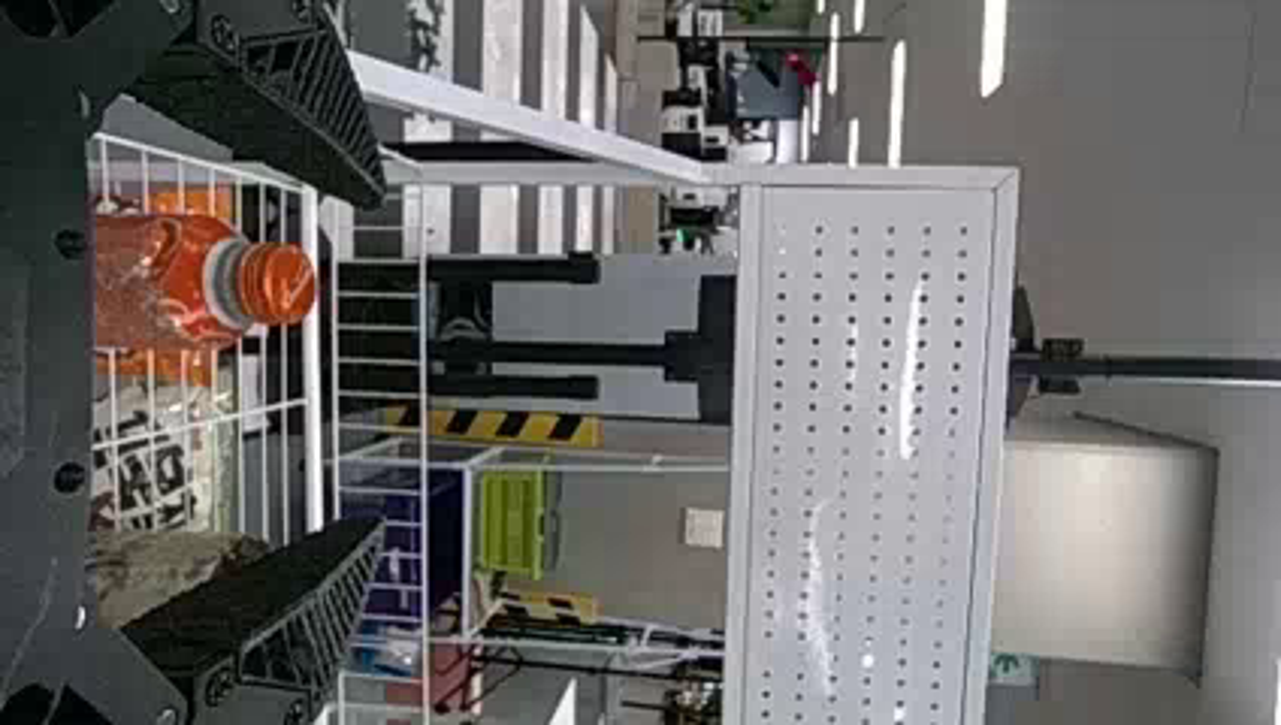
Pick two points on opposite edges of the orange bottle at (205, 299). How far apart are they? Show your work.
Actual size ≈ 6.0 cm
Edge pixels: (205, 215), (205, 348)
Apparent size = 348 − 215 = 133 px
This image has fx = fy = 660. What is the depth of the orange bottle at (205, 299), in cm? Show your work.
Depth = focal length × actual size / apparent size = 660 × 6.0 / 133 = 29.8 cm
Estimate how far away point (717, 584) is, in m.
2.177
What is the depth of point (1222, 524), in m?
1.891
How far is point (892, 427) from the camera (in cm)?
46.7
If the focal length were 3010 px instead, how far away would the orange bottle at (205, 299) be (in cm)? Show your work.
Depth = focal length × actual size / apparent size = 3010 × 6.0 / 133 = 135.8 cm
